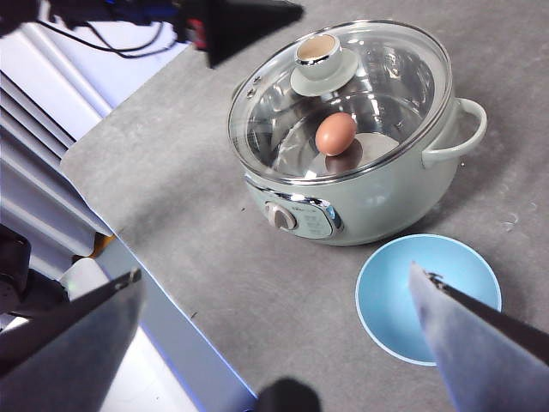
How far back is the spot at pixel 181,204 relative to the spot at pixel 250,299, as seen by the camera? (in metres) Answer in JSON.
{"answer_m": 0.138}

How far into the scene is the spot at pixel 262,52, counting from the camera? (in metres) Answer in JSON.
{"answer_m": 0.776}

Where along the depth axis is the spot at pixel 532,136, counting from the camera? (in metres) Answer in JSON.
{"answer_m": 0.455}

